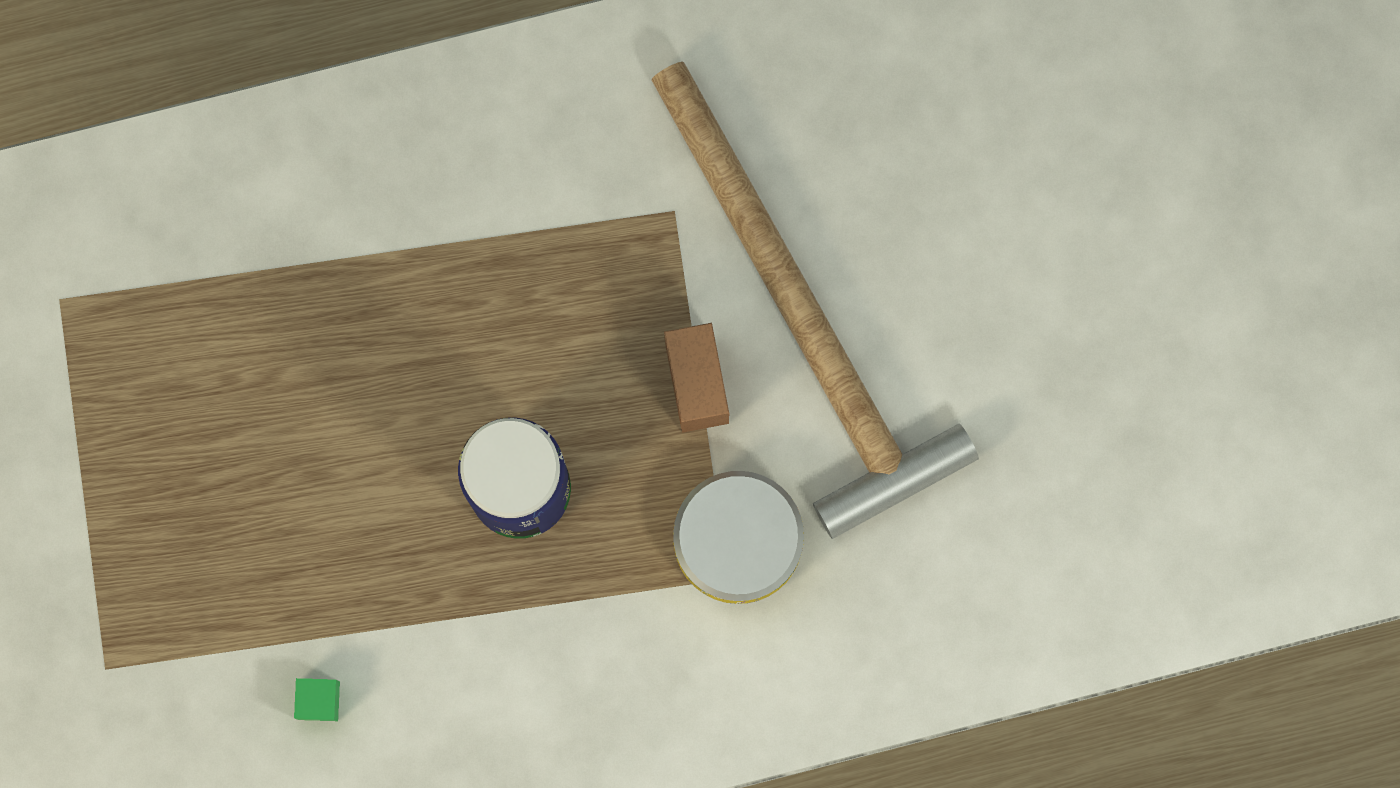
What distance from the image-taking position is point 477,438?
226.2 cm

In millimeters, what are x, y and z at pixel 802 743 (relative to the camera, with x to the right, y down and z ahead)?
(67, 229, 2370)

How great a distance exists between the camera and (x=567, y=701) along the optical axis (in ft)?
7.788

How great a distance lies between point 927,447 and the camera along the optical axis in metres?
2.371

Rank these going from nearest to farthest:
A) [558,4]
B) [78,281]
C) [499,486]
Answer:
[499,486] → [78,281] → [558,4]

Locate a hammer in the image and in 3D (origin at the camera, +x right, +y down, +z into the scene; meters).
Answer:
(811,328), at (0.073, -0.043, 2.380)

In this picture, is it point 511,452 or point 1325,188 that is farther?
point 1325,188

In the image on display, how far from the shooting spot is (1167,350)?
7.884ft

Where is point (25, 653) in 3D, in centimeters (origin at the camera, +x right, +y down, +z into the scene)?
(-44.3, 17.0, 237.8)

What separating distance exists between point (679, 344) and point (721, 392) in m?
0.041

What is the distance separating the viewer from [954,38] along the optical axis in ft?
7.975

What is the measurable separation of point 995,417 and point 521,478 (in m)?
0.339

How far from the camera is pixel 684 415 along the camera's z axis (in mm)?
2338

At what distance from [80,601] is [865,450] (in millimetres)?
525

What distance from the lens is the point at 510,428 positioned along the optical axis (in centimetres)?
226.3

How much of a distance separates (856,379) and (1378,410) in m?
0.347

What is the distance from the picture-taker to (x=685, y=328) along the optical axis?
2346 mm

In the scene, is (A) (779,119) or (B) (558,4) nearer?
(A) (779,119)

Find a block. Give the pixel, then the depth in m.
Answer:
(316, 699), 2.348 m
